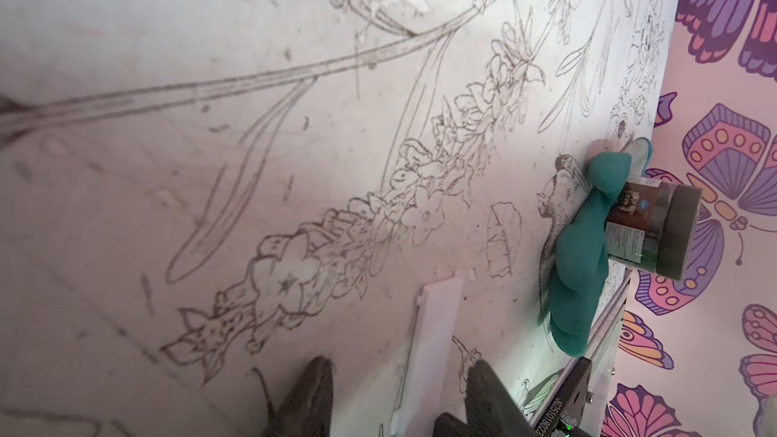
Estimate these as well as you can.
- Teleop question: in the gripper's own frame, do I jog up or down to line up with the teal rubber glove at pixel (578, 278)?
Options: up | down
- down
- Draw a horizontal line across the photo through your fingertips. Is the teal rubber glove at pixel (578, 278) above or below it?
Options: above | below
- above
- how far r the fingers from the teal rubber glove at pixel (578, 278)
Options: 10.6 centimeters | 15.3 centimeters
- 15.3 centimeters
